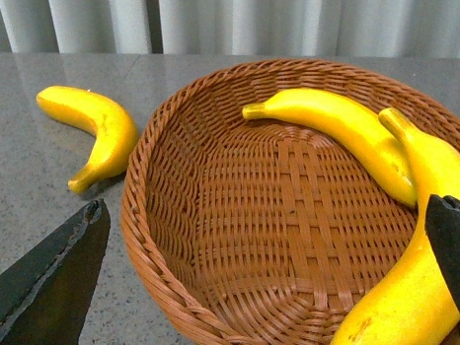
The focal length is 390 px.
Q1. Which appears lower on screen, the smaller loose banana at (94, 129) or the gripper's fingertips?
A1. the gripper's fingertips

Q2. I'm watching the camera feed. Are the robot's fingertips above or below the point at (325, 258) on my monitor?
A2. above

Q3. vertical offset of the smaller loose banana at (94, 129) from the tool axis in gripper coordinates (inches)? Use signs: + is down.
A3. 5.2

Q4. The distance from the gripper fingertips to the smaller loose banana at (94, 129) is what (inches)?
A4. 12.5

